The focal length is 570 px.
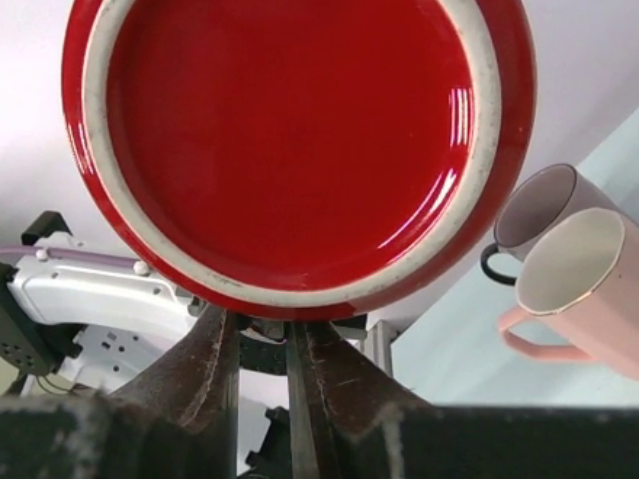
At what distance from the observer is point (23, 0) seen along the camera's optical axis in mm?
674

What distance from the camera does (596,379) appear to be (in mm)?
451

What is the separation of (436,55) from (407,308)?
0.74 meters

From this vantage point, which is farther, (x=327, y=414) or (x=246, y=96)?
(x=246, y=96)

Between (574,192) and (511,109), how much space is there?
0.40 meters

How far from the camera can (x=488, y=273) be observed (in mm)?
552

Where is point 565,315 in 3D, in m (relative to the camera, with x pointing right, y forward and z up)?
(0.147, 0.354, -0.046)

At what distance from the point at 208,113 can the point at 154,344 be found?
0.44m

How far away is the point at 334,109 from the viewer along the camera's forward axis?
10.3 cm

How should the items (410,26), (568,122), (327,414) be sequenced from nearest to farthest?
(327,414) < (410,26) < (568,122)

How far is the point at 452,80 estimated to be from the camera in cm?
10.0

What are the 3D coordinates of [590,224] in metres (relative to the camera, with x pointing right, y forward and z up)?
(0.179, 0.391, 0.010)

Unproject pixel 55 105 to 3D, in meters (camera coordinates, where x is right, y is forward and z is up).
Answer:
(-0.355, 0.734, 0.181)

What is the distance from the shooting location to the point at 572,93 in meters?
0.68

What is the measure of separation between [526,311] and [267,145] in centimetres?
32.8

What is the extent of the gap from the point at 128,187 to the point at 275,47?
0.119 ft

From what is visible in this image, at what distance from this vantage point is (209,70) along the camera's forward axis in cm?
10.0

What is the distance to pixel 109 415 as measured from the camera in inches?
1.45

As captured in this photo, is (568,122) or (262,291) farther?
(568,122)

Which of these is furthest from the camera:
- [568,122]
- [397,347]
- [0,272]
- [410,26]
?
[397,347]

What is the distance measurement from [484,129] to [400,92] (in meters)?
0.02

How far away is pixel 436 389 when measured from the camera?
2.064ft

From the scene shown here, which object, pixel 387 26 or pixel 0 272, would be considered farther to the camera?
pixel 0 272
